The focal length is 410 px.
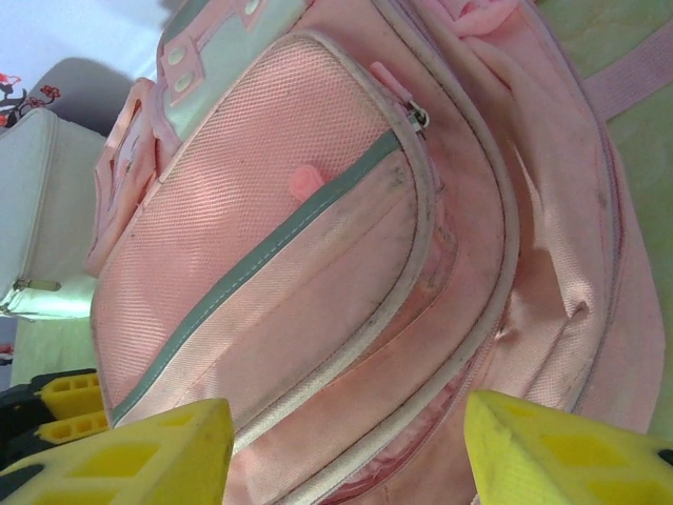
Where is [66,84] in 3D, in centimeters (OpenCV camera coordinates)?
(-32.3, -20.1, 48.9)

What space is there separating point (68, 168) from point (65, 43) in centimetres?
13.4

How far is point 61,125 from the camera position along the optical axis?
1.480 ft

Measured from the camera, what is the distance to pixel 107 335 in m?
0.24

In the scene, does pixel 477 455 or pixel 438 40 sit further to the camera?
pixel 438 40

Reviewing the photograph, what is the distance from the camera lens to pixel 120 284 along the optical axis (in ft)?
0.77

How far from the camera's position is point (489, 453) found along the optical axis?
3.13 inches

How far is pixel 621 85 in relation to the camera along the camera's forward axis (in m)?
0.20

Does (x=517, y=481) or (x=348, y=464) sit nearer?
(x=517, y=481)

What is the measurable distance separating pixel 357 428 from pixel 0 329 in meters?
0.78

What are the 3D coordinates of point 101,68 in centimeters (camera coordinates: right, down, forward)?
(-27.4, -21.4, 47.6)

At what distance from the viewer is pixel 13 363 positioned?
0.61 m

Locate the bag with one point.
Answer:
[316, 241]

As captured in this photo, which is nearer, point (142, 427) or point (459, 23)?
point (142, 427)

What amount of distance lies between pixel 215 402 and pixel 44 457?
3.0 cm

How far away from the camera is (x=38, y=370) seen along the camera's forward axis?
550 millimetres

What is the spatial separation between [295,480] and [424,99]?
158mm

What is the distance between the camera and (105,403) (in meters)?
0.23
